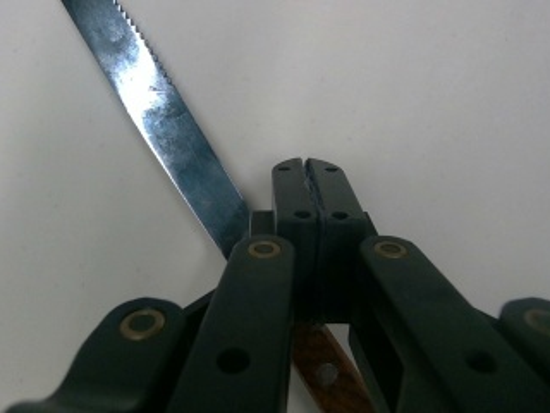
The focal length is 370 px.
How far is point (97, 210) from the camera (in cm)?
10.9
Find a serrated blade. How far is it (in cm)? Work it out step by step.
Pixel: (153, 104)
Edges: (139, 131), (184, 103)
Apparent span = √((184 − 139)² + (131 − 103)²) = 53 px
Actual span ≈ 1.6 cm
Depth = focal length × actual span ÷ apparent span = 370 × 1.6 ÷ 53 = 11.2 cm
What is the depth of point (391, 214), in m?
0.114
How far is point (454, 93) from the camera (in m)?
0.116
